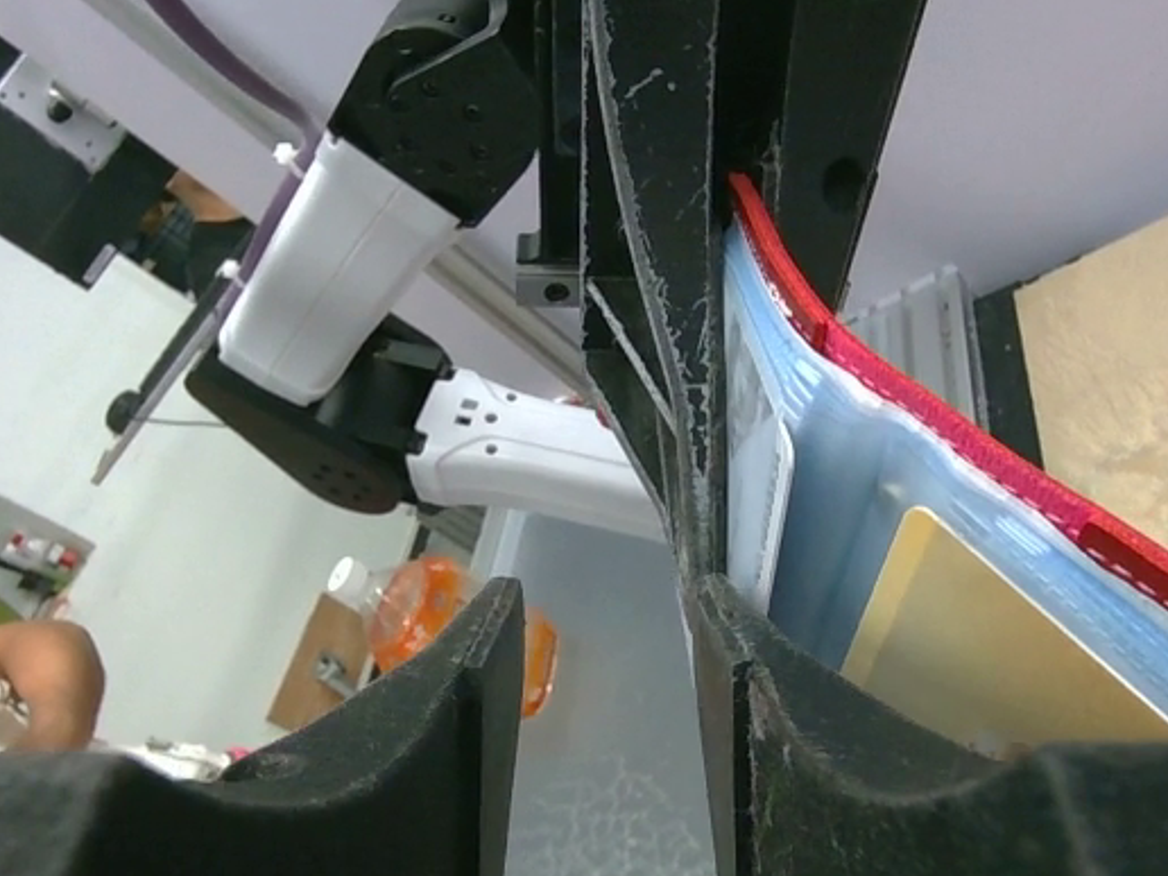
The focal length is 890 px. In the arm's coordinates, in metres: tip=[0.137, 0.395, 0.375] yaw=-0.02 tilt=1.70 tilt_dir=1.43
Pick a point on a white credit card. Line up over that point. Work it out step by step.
White credit card: pixel (761, 444)
Going straight down, the gripper lands: below the image
Offset right in the image ≈ 0.036 m
Offset up in the image ≈ 0.004 m
Image right, in the arm's axes = (cos(yaw), sin(yaw)) = (cos(-0.02), sin(-0.02)) = (1.000, -0.020)
Image up, in the arm's axes = (-sin(yaw), cos(yaw)) = (0.020, 1.000)
Move = offset right × image right + offset up × image up = 0.036 × (1.000, -0.020) + 0.004 × (0.020, 1.000) = (0.036, 0.003) m
Goal = tip + move = (0.137, 0.395) + (0.036, 0.003) = (0.173, 0.398) m
Length of the move = √(0.036² + 0.003²) = 0.036 m
Lined up to begin with (within 0.02 m)? 0.036 ≥ 0.02, so no
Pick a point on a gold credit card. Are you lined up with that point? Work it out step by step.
Gold credit card: pixel (956, 650)
Going straight down, the gripper lands: below the image
Offset right in the image ≈ 0.047 m
Offset up in the image ≈ -0.031 m (measured in the arm's xy plane; from this camera angle, the point appears above the landing spot)
Image right, in the arm's axes = (cos(yaw), sin(yaw)) = (cos(-0.02), sin(-0.02)) = (1.000, -0.020)
Image up, in the arm's axes = (-sin(yaw), cos(yaw)) = (0.020, 1.000)
Move = offset right × image right + offset up × image up = 0.047 × (1.000, -0.020) + (-0.031) × (0.020, 1.000) = (0.046, -0.032) m
Goal = tip + move = (0.137, 0.395) + (0.046, -0.032) = (0.183, 0.363) m
Length of the move = √(0.046² + (-0.032)²) = 0.056 m
Lined up (within 0.02 m)? 0.056 ≥ 0.02, so no
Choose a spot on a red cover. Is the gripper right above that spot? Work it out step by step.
Red cover: pixel (1132, 557)
Going straight down, the gripper lands: below the image
Offset right in the image ≈ 0.071 m
Offset up in the image ≈ -0.038 m (measured in the arm's xy plane; from this camera angle, the point appears above the landing spot)
Image right, in the arm's axes = (cos(yaw), sin(yaw)) = (cos(-0.02), sin(-0.02)) = (1.000, -0.020)
Image up, in the arm's axes = (-sin(yaw), cos(yaw)) = (0.020, 1.000)
Move = offset right × image right + offset up × image up = 0.071 × (1.000, -0.020) + (-0.038) × (0.020, 1.000) = (0.070, -0.039) m
Goal = tip + move = (0.137, 0.395) + (0.070, -0.039) = (0.207, 0.356) m
Length of the move = √(0.070² + (-0.039)²) = 0.080 m
Lined up (within 0.02 m)? 0.080 ≥ 0.02, so no
